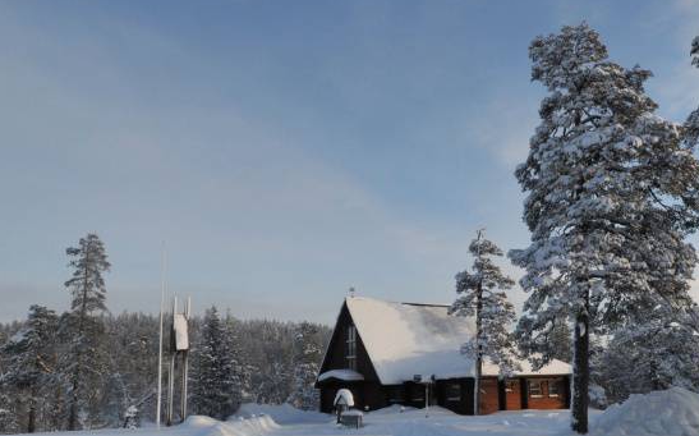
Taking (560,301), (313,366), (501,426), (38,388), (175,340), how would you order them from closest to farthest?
(560,301) → (501,426) → (175,340) → (38,388) → (313,366)

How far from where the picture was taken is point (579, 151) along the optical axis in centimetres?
1843

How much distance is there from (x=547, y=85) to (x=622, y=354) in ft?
105

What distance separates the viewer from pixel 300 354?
74.8m

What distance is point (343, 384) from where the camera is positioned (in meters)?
45.0

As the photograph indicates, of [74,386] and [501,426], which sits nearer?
[501,426]

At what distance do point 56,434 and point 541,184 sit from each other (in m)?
25.1

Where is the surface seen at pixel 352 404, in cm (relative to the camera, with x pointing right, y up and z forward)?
(21, -1075, 3612)

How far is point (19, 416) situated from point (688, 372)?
221 ft

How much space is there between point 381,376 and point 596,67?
27086 millimetres

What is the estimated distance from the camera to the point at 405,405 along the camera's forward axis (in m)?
41.8

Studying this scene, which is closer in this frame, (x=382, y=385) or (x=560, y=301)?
(x=560, y=301)

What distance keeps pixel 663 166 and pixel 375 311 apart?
31.0m

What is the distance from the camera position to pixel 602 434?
17.6m

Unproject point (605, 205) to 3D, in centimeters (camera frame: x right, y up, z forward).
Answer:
(736, 38, 1737)

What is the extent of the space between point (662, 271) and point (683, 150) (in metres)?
3.80

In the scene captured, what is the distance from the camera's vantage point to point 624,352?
1682 inches

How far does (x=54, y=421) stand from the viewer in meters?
62.7

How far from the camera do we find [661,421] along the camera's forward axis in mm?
17511

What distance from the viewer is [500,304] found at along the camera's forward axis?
34771 mm

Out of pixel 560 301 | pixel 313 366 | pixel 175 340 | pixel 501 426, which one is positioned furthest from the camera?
pixel 313 366

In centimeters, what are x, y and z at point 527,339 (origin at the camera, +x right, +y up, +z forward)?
(586, -400, 2009)

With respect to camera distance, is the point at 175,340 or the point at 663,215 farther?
the point at 175,340
